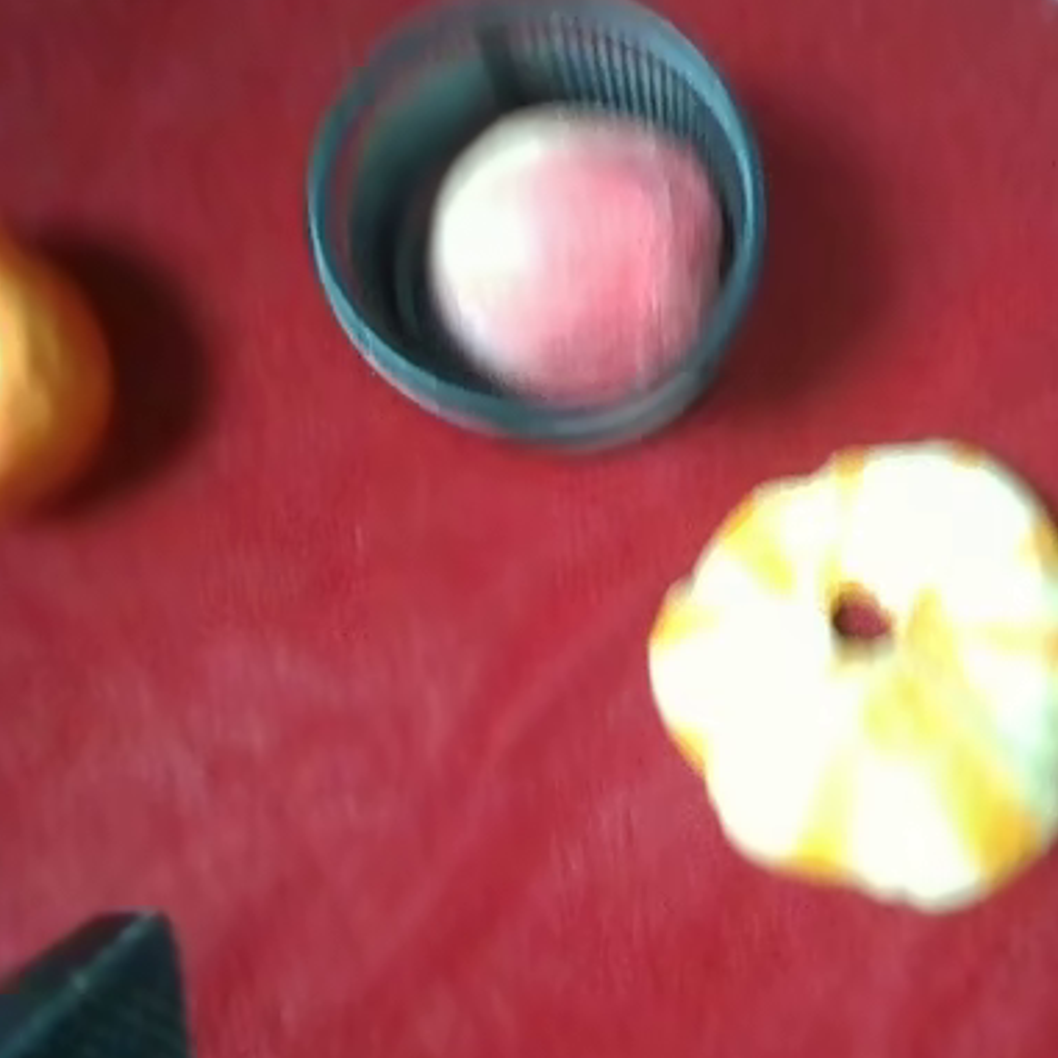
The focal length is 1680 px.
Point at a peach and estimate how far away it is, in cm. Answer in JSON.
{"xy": [578, 245], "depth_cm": 35.4}
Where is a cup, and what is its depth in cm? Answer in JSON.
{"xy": [540, 426], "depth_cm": 35.1}
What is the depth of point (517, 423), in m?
0.350
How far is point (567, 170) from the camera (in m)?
0.360
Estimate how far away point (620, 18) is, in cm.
34.7
